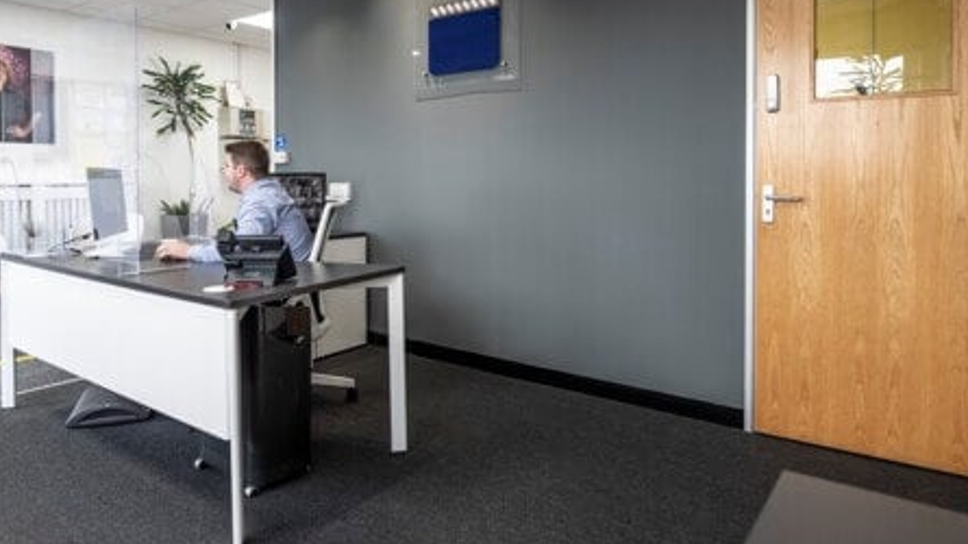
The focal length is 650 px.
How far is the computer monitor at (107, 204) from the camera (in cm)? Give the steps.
Edge pixels: (103, 167), (110, 237)
True size: about 32.4 cm
Size in pixels = sqrt((110 - 103)^2 + (237 - 167)^2) = 70 px
Distance from the camera = focal length * true size / size in pixels = 650 * 32.4 / 70 = 300.9 cm
